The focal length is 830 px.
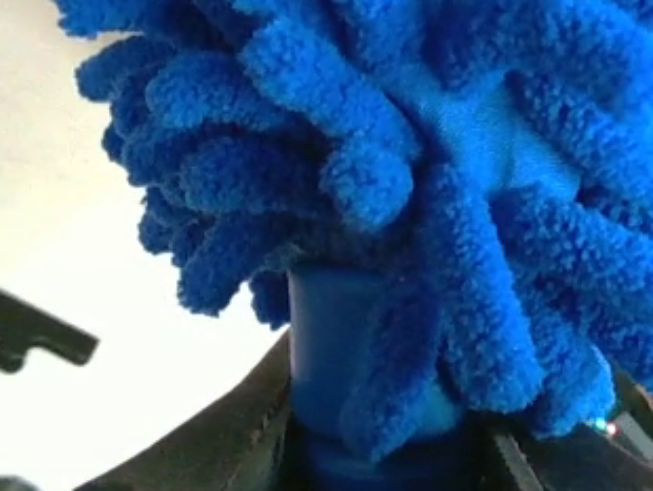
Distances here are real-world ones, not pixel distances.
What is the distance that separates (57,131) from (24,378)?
17.6cm

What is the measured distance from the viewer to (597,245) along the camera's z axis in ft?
0.28

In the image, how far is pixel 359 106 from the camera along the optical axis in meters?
0.09

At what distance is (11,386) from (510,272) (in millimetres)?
486

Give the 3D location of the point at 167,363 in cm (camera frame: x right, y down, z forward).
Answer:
(-10.4, 7.8, 55.6)

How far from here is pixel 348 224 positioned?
88mm

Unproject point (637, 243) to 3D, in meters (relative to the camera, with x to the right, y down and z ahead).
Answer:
(0.033, 0.000, 0.085)

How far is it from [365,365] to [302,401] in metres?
0.01

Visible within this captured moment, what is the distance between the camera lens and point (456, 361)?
0.09 metres

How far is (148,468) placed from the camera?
8.5 cm

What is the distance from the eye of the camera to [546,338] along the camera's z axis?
91mm

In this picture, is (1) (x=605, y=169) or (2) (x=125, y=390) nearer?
(1) (x=605, y=169)

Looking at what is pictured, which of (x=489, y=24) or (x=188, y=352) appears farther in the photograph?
(x=188, y=352)

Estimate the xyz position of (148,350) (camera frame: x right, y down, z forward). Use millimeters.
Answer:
(-116, 69, 554)

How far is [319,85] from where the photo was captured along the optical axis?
84 millimetres

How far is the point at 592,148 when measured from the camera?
8.6cm

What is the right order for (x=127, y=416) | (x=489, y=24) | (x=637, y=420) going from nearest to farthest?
(x=489, y=24) < (x=127, y=416) < (x=637, y=420)

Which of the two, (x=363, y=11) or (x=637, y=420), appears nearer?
(x=363, y=11)

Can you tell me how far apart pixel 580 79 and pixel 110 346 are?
500 mm

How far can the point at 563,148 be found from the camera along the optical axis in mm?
88

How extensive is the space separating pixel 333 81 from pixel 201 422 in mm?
43

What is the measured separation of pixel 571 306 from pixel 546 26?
0.03 m

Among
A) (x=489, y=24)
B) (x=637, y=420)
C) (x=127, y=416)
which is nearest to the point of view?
(x=489, y=24)
